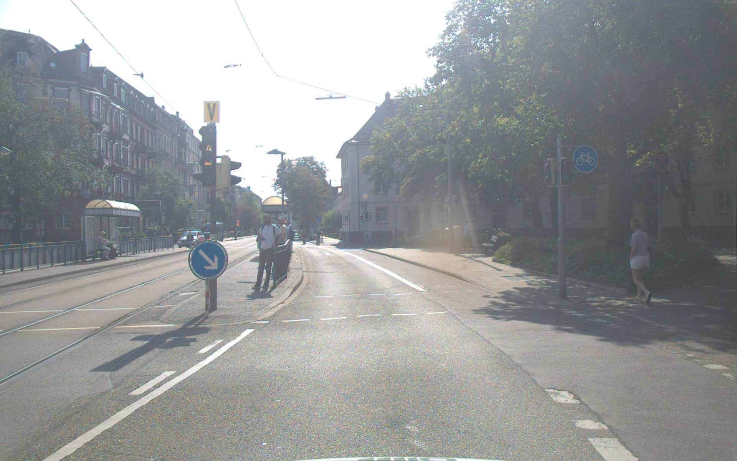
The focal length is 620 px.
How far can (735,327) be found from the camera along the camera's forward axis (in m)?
9.14

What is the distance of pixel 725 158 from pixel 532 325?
41546 millimetres

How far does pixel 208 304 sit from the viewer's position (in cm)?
1255

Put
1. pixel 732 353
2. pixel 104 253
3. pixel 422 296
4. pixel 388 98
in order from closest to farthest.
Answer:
pixel 732 353 < pixel 422 296 < pixel 104 253 < pixel 388 98

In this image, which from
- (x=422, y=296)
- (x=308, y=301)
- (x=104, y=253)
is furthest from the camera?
(x=104, y=253)

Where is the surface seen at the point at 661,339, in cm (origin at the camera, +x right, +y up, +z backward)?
(391, -147, -845)

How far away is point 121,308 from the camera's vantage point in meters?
12.4

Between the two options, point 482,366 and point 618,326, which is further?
point 618,326

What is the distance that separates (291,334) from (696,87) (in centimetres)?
1451

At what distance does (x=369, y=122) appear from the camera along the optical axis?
228 ft

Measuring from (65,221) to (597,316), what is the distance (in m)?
60.2

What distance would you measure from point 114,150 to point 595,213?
170 feet

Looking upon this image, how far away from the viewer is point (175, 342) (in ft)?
28.0

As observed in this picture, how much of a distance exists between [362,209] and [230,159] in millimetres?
50682

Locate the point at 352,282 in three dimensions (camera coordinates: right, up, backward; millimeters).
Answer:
(-662, -1575, -18206)

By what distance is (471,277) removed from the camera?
1943 cm

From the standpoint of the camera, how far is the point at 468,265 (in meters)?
23.3

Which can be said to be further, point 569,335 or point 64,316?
point 64,316

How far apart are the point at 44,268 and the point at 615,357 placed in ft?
78.5

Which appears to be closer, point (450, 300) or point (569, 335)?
point (569, 335)

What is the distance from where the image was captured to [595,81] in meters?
17.1

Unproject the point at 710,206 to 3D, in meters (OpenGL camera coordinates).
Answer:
(24.40, 1.40, -45.06)

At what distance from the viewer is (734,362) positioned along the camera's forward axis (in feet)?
22.7
